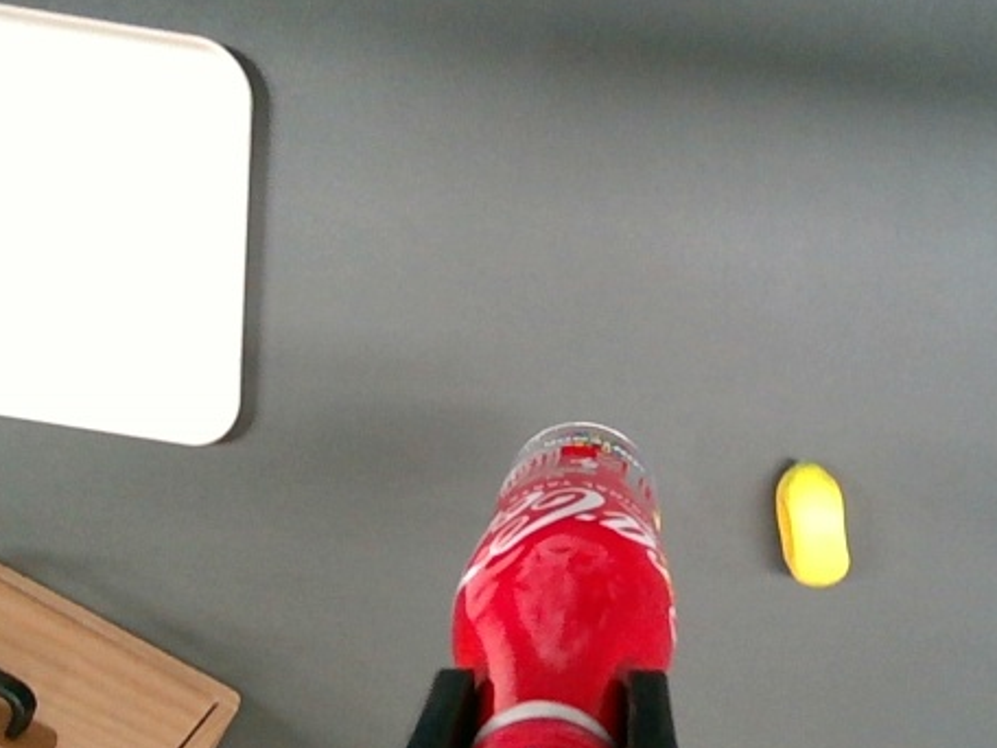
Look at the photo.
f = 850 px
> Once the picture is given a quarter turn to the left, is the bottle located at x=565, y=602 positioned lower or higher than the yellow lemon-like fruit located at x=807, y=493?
lower
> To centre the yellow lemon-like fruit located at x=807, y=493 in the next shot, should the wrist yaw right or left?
right
